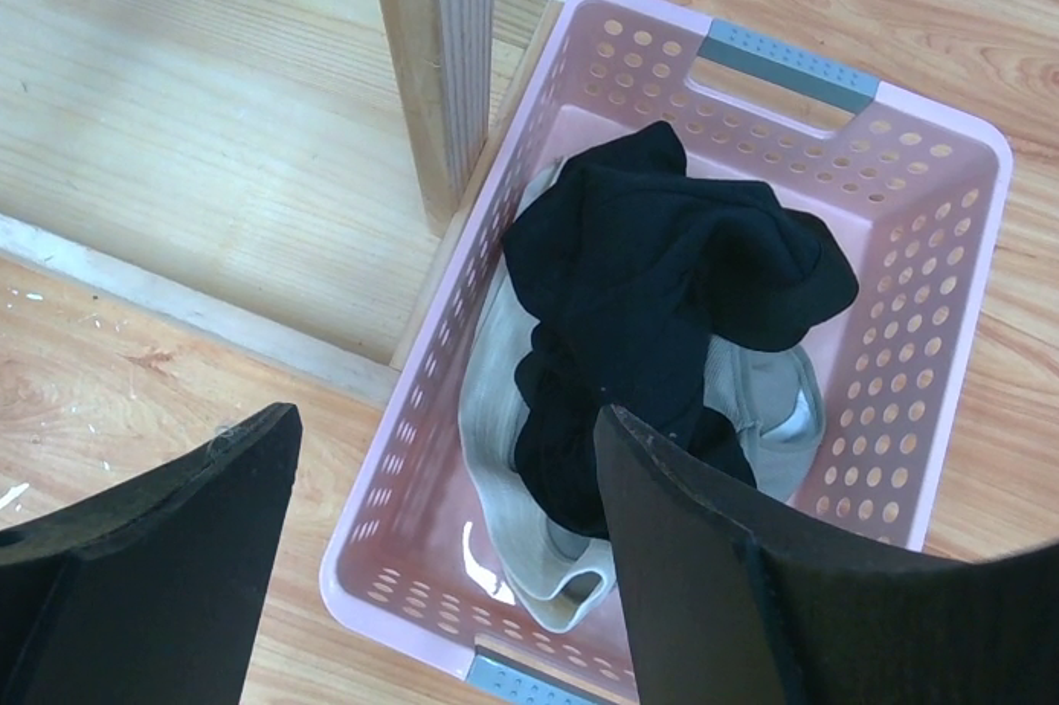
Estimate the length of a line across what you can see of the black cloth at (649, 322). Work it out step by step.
True span: about 15.0 cm
Edges: (548, 512), (725, 180)
Apparent span = sqrt((725 - 548)^2 + (512 - 180)^2) = 376 px
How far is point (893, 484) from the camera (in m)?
0.269
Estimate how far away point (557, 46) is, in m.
0.290
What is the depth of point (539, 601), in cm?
27.0
